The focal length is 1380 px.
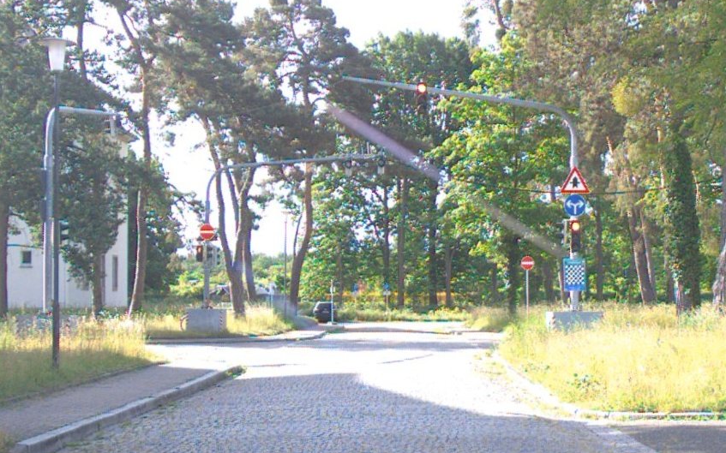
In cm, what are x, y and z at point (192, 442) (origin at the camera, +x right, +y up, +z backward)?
(-183, -222, -1494)

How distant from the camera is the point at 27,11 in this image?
2151 inches

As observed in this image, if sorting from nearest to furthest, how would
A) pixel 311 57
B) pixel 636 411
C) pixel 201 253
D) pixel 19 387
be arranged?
pixel 636 411
pixel 19 387
pixel 201 253
pixel 311 57

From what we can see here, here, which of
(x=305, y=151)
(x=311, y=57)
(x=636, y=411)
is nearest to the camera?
(x=636, y=411)

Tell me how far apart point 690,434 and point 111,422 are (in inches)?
282

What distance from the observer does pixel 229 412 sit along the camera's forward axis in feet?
63.0

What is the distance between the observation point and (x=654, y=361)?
22851 millimetres

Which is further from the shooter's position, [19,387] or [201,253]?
[201,253]

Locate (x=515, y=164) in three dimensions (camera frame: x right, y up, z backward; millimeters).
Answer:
(7604, 2917, -68761)

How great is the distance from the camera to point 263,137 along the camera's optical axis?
60.0 m

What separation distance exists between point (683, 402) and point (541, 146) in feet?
164

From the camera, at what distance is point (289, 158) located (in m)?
57.9

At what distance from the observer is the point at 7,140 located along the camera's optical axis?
51893mm

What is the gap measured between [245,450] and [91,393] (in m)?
8.00

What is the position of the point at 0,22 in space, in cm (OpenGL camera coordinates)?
(-1310, 700, -5144)

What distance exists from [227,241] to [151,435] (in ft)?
152

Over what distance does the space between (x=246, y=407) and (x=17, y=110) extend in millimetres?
35601

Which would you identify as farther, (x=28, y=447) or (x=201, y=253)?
(x=201, y=253)

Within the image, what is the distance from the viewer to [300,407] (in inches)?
769

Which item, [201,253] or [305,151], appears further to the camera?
[305,151]

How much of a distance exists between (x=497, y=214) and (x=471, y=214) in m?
1.31

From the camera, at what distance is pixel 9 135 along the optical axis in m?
51.2

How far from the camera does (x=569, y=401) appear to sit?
68.0ft
